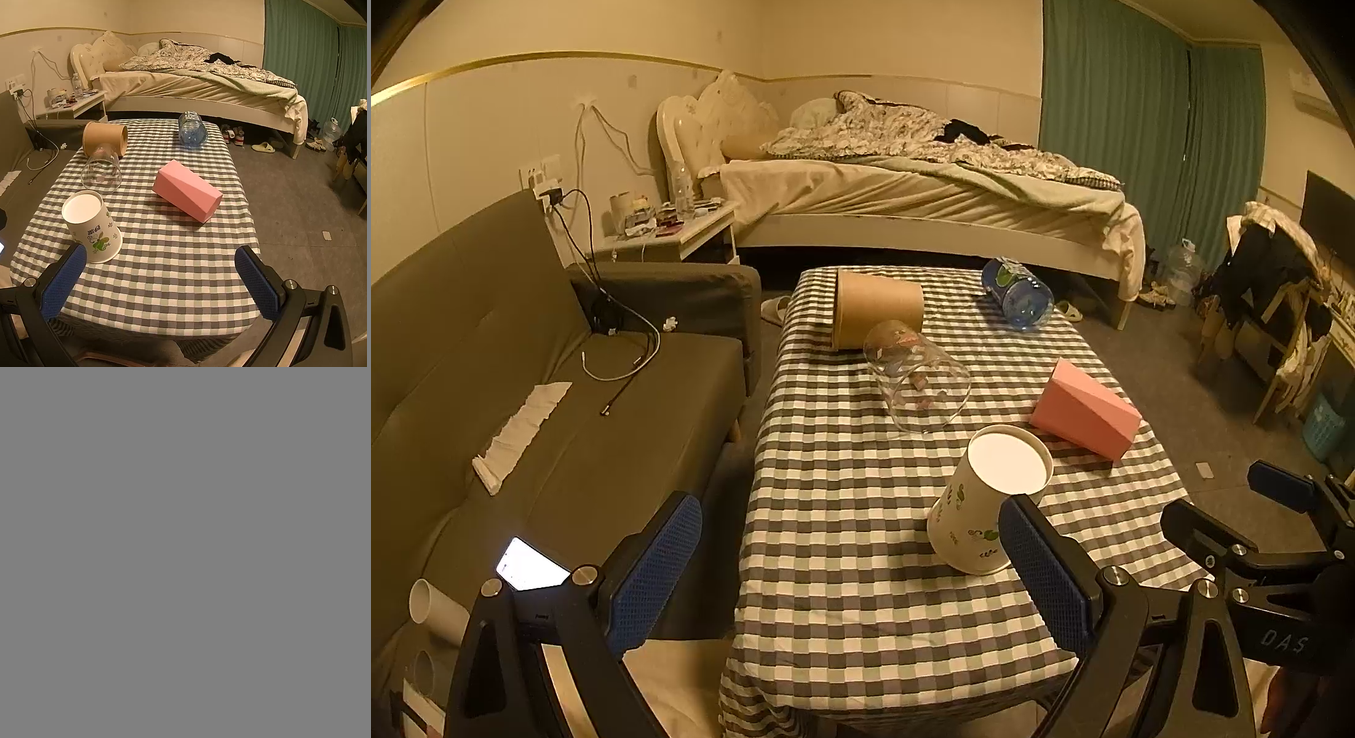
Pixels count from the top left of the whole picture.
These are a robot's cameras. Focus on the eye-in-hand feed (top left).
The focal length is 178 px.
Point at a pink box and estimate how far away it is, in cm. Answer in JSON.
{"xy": [186, 190], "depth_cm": 25.1}
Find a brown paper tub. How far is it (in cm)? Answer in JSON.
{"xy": [105, 141], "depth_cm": 35.6}
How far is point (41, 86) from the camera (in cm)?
93.1
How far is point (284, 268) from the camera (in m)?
0.664
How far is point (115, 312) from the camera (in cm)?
17.4
